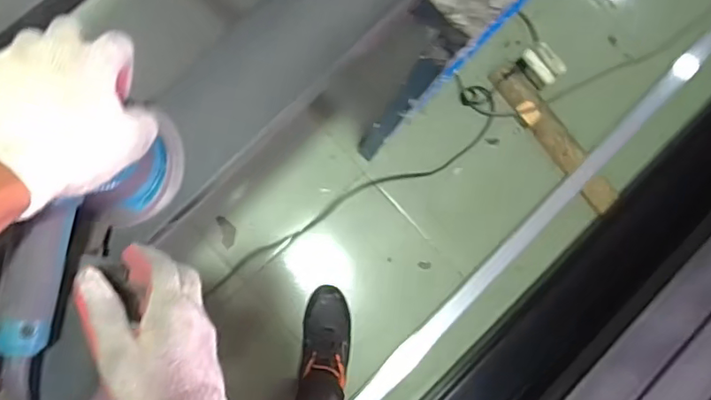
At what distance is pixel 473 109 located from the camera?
143.7 cm

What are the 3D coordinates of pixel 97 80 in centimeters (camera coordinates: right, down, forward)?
(-17.3, -8.0, 38.6)

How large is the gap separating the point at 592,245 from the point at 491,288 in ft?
0.861

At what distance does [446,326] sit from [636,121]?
0.704 metres

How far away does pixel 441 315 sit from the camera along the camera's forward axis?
1.383m

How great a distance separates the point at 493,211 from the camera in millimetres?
1417

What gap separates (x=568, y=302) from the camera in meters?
1.274

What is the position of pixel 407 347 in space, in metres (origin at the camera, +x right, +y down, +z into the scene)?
(0.125, 0.355, 1.383)

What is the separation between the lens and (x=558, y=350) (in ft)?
3.896

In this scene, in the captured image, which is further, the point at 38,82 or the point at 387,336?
the point at 387,336

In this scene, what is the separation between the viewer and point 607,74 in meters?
1.523

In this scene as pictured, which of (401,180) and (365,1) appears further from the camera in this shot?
(401,180)

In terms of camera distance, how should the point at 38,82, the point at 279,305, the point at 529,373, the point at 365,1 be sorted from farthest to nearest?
the point at 279,305 > the point at 529,373 > the point at 365,1 > the point at 38,82

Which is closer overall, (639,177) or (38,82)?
(38,82)

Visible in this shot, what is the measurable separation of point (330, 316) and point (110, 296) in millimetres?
896

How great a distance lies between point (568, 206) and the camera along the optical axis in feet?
4.835

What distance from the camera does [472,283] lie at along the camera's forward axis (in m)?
1.391

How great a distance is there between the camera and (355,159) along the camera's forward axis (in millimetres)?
1410

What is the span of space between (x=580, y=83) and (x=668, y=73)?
0.233m

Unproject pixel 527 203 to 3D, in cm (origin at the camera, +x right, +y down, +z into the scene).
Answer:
(42.4, 0.8, 141.5)

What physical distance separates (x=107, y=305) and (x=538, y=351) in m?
1.005

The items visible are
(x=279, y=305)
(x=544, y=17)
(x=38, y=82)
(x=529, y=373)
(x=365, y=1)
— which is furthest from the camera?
(x=544, y=17)

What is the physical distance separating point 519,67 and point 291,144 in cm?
61.2
